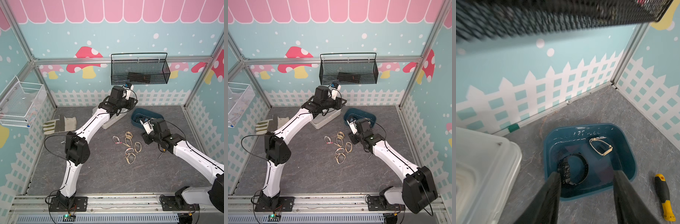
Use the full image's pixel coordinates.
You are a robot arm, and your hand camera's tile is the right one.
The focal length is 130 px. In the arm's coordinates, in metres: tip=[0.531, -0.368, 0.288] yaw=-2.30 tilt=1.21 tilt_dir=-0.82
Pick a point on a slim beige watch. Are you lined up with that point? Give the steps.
Slim beige watch: pixel (607, 151)
Going straight down, the gripper lands at: (557, 212)
Gap right in the image ≈ 0.129 m
Gap up in the image ≈ 0.136 m
Image right, in the arm's axes = (cos(yaw), sin(yaw)) = (cos(-2.30), sin(-2.30)) = (-0.666, -0.746)
Image up, in the arm's axes = (-sin(yaw), cos(yaw)) = (0.746, -0.666)
Move = gap right × image right + gap up × image up = 0.129 × (-0.666, -0.746) + 0.136 × (0.746, -0.666) = (0.016, -0.187) m
New position = tip + move = (0.531, -0.368) + (0.016, -0.187) = (0.547, -0.555) m
Length of the move = √(0.016² + (-0.187)²) = 0.188 m
Lined up (within 0.02 m)? 0.188 ≥ 0.02, so no
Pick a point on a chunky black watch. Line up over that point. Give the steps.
Chunky black watch: pixel (566, 168)
Going straight down, the gripper lands at: (557, 212)
Gap right in the image ≈ 0.008 m
Gap up in the image ≈ 0.080 m
Image right, in the arm's axes = (cos(yaw), sin(yaw)) = (cos(-2.30), sin(-2.30)) = (-0.666, -0.746)
Image up, in the arm's axes = (-sin(yaw), cos(yaw)) = (0.746, -0.666)
Move = gap right × image right + gap up × image up = 0.008 × (-0.666, -0.746) + 0.080 × (0.746, -0.666) = (0.054, -0.059) m
New position = tip + move = (0.531, -0.368) + (0.054, -0.059) = (0.585, -0.427) m
Length of the move = √(0.054² + (-0.059)²) = 0.080 m
Already lined up (within 0.02 m)? 0.080 ≥ 0.02, so no
